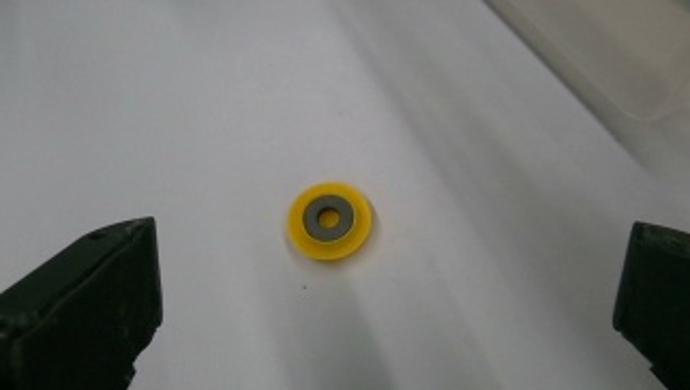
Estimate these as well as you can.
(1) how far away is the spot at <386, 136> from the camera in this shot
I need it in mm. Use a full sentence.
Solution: The estimated depth of the spot at <386, 136> from the camera is 185 mm.
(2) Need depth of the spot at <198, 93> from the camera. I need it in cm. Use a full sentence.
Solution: The spot at <198, 93> sits 20.7 cm from the camera.
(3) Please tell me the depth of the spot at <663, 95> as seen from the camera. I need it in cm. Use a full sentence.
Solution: The spot at <663, 95> is at a depth of 17.9 cm.
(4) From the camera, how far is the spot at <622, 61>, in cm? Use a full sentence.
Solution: Measured from the camera, the spot at <622, 61> is 18.8 cm away.
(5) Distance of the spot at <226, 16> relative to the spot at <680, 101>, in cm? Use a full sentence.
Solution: A straight line from the spot at <680, 101> to the spot at <226, 16> would be 19.9 cm long.
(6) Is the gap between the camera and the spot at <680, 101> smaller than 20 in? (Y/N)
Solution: Y
